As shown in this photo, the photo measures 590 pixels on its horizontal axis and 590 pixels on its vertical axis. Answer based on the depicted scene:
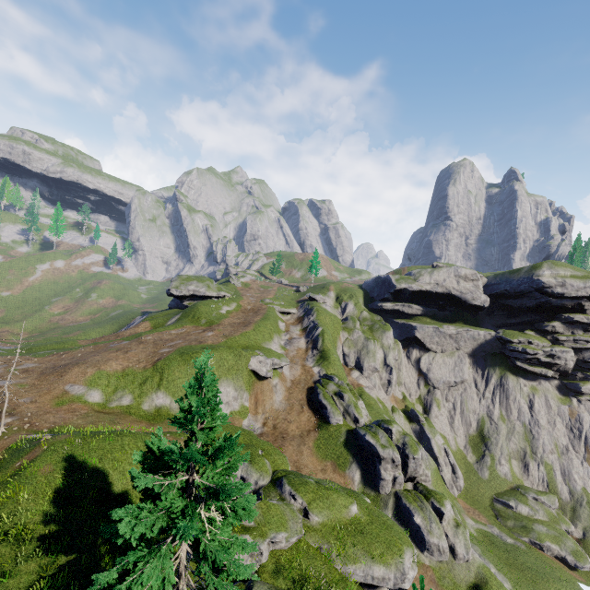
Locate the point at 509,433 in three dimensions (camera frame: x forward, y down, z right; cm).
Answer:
(5441, 2559, 3953)

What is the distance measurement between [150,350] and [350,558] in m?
32.3

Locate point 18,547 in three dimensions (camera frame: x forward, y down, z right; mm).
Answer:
(14312, 12233, -13396)

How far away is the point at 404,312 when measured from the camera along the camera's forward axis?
221 ft

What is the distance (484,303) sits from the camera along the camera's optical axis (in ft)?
202

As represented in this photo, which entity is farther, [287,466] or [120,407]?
[120,407]

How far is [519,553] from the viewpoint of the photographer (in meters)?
38.4

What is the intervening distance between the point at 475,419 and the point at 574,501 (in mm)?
16812

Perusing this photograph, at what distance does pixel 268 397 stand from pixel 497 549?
3567 cm

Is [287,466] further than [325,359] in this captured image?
No

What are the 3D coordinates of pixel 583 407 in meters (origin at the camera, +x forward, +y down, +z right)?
(55.56, 21.10, 54.26)

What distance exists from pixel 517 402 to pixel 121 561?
6829cm

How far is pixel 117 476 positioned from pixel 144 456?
37.3ft

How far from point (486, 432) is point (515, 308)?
87.9ft

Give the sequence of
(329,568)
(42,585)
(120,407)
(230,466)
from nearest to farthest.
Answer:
1. (230,466)
2. (42,585)
3. (329,568)
4. (120,407)

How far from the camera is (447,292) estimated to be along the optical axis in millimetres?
63969

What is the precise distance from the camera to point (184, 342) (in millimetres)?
41469

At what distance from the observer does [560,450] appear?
52469 millimetres

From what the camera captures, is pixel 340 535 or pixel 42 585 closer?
pixel 42 585

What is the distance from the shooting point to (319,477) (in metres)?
30.6

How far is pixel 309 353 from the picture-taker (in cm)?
4884

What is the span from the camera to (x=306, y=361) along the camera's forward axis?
46.7 metres

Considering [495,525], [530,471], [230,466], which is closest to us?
[230,466]
